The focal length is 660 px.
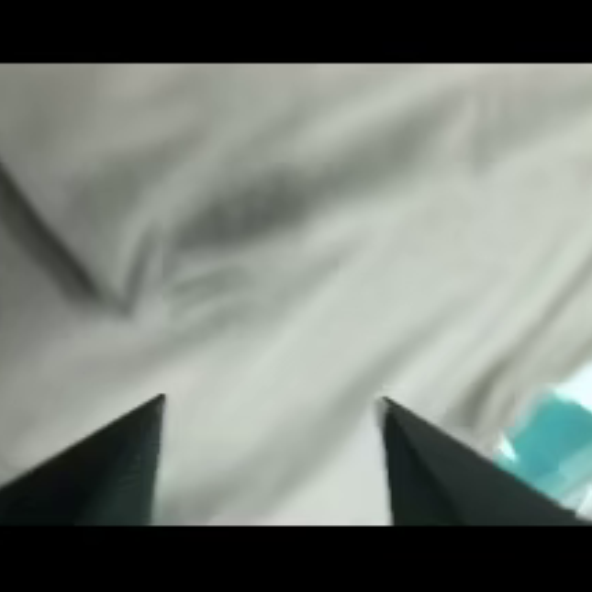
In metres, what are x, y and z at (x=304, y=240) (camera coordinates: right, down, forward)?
(0.003, -0.021, 0.248)

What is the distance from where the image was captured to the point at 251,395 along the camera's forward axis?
27.2 cm

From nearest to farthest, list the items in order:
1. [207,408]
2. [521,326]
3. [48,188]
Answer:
[48,188]
[207,408]
[521,326]

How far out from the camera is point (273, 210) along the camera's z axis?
23.1 centimetres

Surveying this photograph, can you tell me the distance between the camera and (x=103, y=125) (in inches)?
7.01

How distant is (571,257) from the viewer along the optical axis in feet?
1.269

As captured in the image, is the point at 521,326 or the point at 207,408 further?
the point at 521,326

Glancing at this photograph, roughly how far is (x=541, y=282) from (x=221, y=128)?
0.799 ft

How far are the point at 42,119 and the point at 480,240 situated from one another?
21.7 centimetres

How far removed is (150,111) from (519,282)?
0.245 meters

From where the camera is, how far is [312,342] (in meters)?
0.281

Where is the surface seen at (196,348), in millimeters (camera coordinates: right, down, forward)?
(-36, 19, 240)

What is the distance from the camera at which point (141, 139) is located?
187 mm

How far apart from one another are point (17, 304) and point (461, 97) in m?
0.182

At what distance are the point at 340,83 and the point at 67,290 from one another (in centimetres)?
11.1

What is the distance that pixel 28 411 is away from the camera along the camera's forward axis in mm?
208

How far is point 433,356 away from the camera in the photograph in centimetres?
34.7

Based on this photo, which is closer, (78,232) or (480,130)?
(78,232)

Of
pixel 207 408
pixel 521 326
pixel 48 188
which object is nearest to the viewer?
pixel 48 188

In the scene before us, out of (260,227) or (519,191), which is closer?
(260,227)

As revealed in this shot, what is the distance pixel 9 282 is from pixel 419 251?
0.578 ft

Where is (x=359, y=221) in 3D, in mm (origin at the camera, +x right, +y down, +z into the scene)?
(25, -29, 261)

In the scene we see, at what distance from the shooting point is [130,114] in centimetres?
18.1
